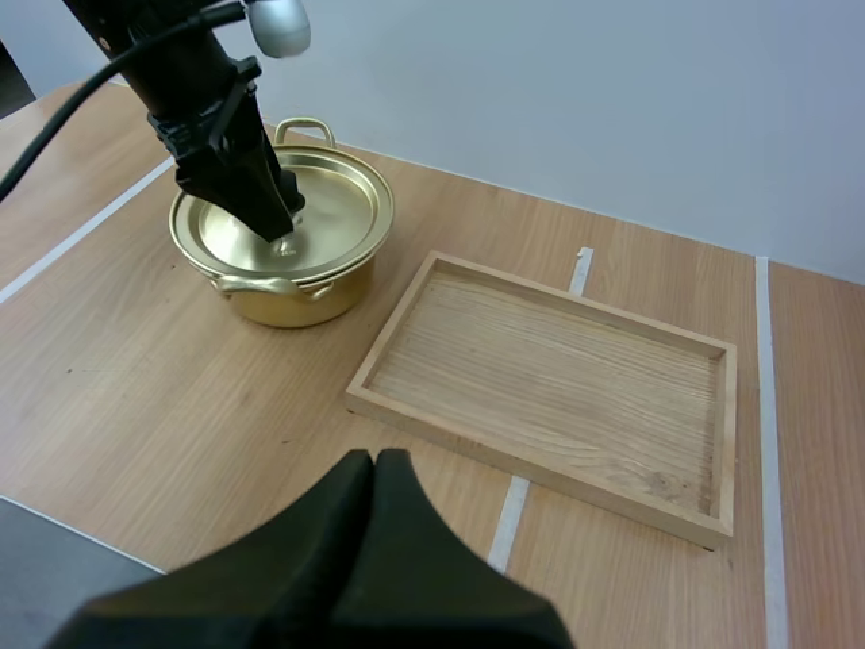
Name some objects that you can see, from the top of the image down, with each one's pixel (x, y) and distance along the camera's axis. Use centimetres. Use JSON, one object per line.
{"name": "gold metal pot", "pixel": [311, 276], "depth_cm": 36.2}
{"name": "wooden tray", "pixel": [633, 417], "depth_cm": 38.1}

